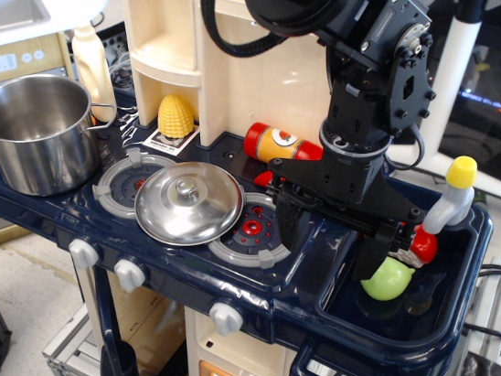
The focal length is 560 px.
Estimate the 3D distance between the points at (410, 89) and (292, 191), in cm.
10.9
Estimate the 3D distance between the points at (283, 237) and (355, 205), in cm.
6.9
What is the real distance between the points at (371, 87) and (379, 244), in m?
0.10
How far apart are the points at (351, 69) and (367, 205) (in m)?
0.09
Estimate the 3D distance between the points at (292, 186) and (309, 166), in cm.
1.7
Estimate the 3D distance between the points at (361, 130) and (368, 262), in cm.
10.2
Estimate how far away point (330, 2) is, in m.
0.19
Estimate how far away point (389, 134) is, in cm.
31.2
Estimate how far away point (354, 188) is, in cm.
32.9
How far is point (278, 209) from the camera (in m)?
0.37
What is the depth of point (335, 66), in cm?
29.5
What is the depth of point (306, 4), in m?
0.20
